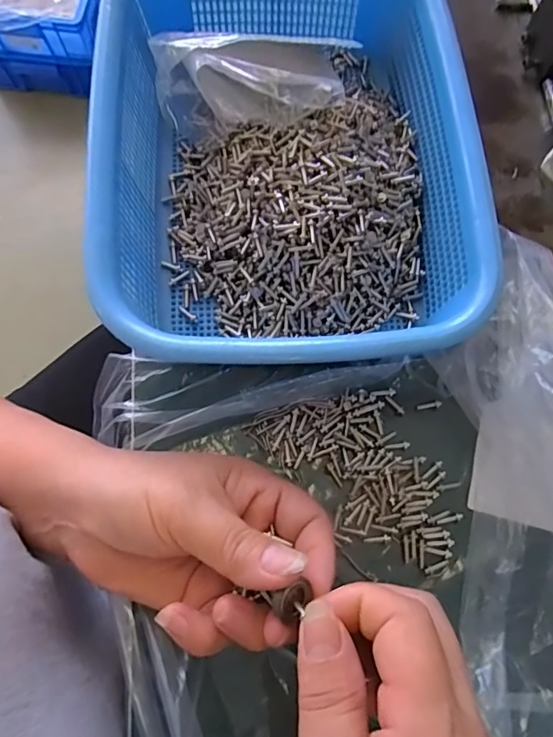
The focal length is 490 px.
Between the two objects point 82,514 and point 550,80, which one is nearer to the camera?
point 82,514

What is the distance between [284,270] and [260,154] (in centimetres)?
7.7

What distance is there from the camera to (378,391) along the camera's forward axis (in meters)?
0.296

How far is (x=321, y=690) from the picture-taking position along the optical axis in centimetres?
17.3

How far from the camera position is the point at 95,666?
0.256 meters

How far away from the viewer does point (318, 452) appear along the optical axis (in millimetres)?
284

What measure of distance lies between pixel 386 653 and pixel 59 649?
0.500ft

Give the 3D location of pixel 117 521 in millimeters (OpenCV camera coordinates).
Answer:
(-69, 67, 221)

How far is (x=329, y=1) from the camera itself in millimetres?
345

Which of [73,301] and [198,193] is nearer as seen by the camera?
[198,193]

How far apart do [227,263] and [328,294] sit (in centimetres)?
6.6

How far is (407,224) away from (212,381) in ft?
0.517

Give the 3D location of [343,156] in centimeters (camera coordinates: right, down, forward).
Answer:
(4.1, -12.9, 29.5)

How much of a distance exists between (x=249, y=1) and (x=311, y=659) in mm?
402

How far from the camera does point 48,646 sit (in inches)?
8.91

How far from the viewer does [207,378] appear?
294 mm

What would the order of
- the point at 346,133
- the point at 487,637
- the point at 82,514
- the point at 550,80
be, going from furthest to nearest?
the point at 550,80, the point at 346,133, the point at 487,637, the point at 82,514

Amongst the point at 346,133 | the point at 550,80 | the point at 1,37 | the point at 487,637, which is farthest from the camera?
the point at 1,37

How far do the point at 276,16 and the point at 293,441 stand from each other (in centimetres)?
30.7

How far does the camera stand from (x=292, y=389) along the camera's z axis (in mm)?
282

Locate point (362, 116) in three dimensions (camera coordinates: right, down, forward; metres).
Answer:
(0.058, -0.168, 0.322)

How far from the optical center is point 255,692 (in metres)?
0.239

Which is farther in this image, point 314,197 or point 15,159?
point 15,159
